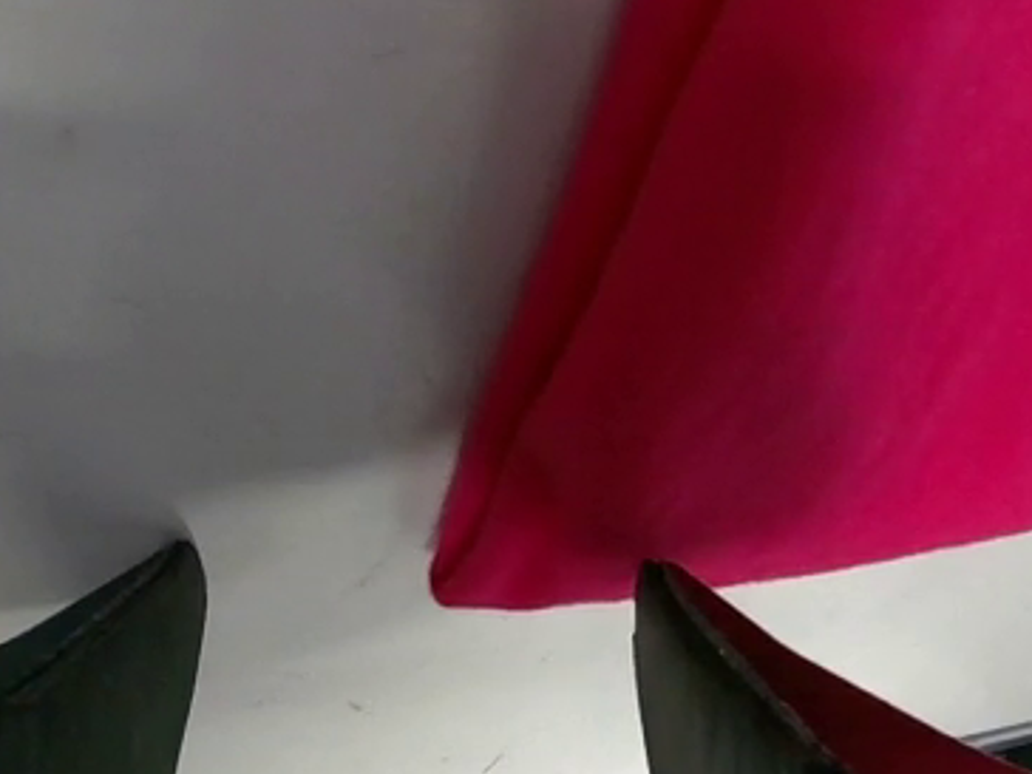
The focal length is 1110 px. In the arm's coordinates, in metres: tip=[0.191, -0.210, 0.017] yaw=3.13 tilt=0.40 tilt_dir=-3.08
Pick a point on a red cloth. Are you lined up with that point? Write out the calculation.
Red cloth: at (956, 239)
Where the gripper would land: (383, 513)
Gap right in the image ≈ 0.073 m
Gap up in the image ≈ 0.037 m
Image right, in the arm's axes = (cos(yaw), sin(yaw)) = (cos(3.13), sin(3.13)) = (-1.000, 0.012)
Image up, in the arm's axes = (-sin(yaw), cos(yaw)) = (-0.012, -1.000)
Move = gap right · image right + gap up · image up = 0.073 · (-1.000, 0.012) + 0.037 · (-0.012, -1.000) = (-0.073, -0.036) m
New position = tip + move = (0.191, -0.210) + (-0.073, -0.036) = (0.118, -0.246) m
Distance to move = √((-0.073)² + (-0.036)²) = 0.081 m
Lined up (within 0.02 m)? 0.081 ≥ 0.02, so no
